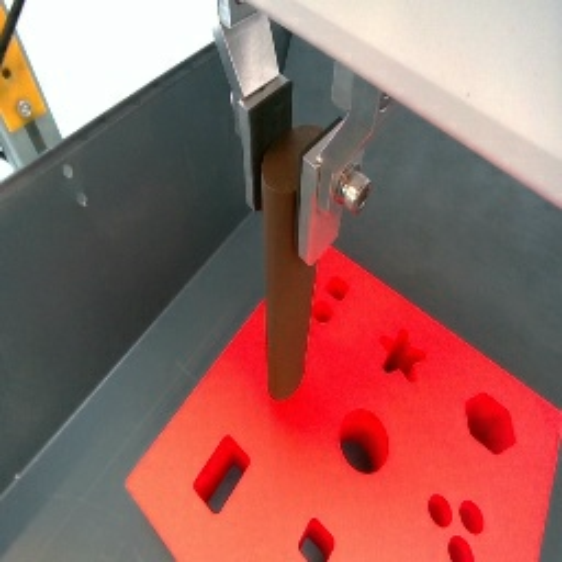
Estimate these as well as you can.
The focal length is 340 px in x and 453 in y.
the spot at pixel [389, 135] camera range	14.0 inches.
deeper of the spot at pixel [288, 200] and the spot at pixel [53, 119]	The spot at pixel [53, 119].
point-to-point distance the spot at pixel [389, 135]–the spot at pixel [275, 84]	10.3 inches.
